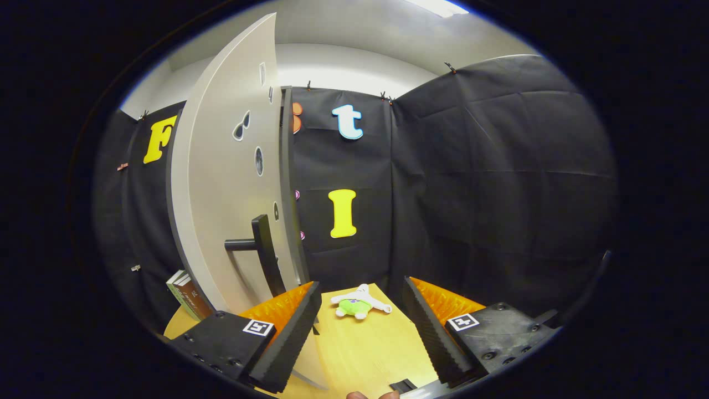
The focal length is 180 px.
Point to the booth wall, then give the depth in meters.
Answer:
(471, 183), 0.652 meters

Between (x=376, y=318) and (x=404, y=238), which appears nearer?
(x=376, y=318)

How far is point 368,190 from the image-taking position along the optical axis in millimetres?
1034

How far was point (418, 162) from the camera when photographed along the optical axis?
937 mm

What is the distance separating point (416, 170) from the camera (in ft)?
3.14

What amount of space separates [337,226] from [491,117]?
97.1 cm

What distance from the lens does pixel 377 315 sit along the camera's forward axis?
59.3cm

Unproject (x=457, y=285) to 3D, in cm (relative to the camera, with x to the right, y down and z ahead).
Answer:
(48.2, 44.5, 72.1)

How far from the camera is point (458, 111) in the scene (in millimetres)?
628

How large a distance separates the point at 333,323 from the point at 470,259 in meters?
0.65

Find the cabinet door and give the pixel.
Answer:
(221, 194)

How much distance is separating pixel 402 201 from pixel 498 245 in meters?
0.63

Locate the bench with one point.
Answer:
[365,354]

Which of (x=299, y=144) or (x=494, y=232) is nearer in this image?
(x=494, y=232)

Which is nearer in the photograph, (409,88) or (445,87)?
(445,87)

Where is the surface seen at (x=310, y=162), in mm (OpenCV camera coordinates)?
(-257, -266, 908)

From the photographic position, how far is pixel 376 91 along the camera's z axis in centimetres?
105.0

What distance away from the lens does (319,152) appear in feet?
3.01

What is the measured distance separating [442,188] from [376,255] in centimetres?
60.5

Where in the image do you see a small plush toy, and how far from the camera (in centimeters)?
(359, 302), 62.1 centimeters

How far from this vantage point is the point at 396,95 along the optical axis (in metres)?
1.10
